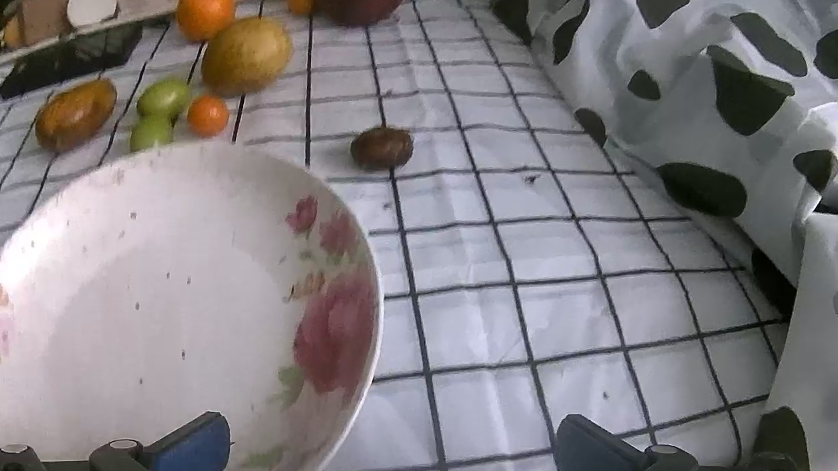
Plotting raw top-origin pixel (x, y) centers on a standard y-up chart, which point sits nearer the chart's top, the small dark round fruit at pixel (384, 147) or the small orange fruit at pixel (206, 6)? Answer in JSON. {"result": "the small dark round fruit"}
If the photo were cut along a vertical line running between the small orange fruit at pixel (206, 6) and the small dark round fruit at pixel (384, 147), which piece would hold the small orange fruit at pixel (206, 6), the left or right one? Answer in JSON. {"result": "left"}
Someone behind the camera is looking at the small dark round fruit at pixel (384, 147). Which way should they turn their head to see the small orange fruit at pixel (206, 6), right or left? Answer in JSON. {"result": "left"}
